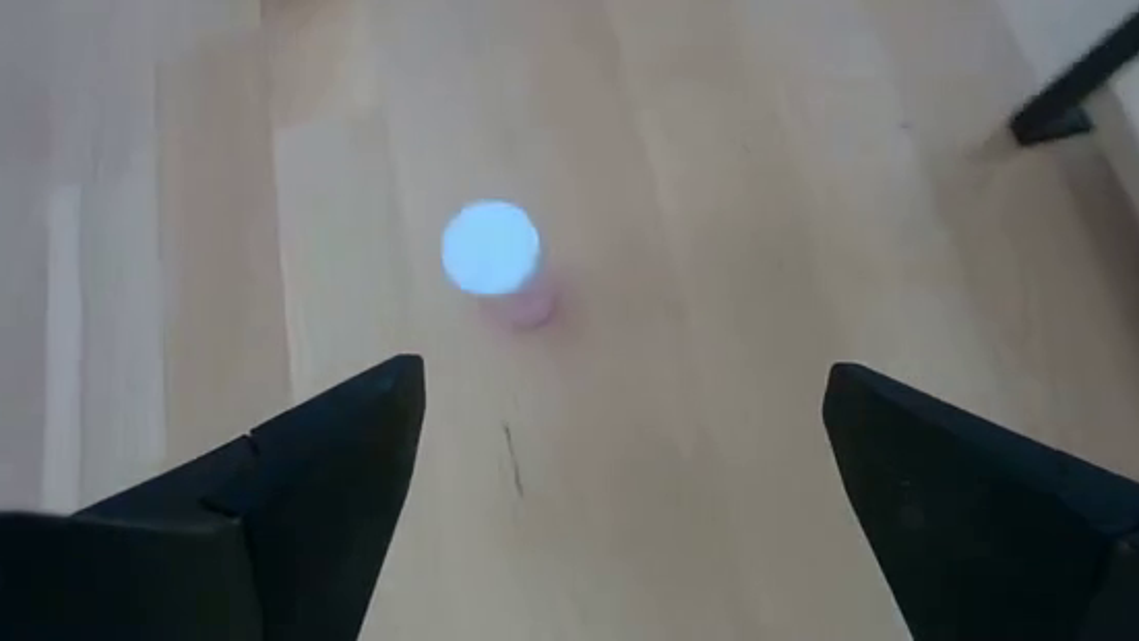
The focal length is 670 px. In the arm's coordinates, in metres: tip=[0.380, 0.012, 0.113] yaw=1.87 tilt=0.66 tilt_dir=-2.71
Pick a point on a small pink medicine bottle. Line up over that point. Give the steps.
Small pink medicine bottle: at (493, 267)
Going straight down, the gripper lands at: (636, 440)
Offset right in the picture ≈ -0.035 m
Offset up in the picture ≈ 0.040 m
Picture right, in the arm's axes = (cos(yaw), sin(yaw)) = (cos(1.87), sin(1.87)) = (-0.295, 0.956)
Picture up, in the arm's axes = (-sin(yaw), cos(yaw)) = (-0.956, -0.295)
Move = offset right × picture right + offset up × picture up = -0.035 × (-0.295, 0.956) + 0.040 × (-0.956, -0.295) = (-0.028, -0.045) m
New position = tip + move = (0.380, 0.012) + (-0.028, -0.045) = (0.352, -0.033) m
Length of the move = √((-0.028)² + (-0.045)²) = 0.053 m
Lined up before the move (within 0.02 m)? 0.053 ≥ 0.02, so no
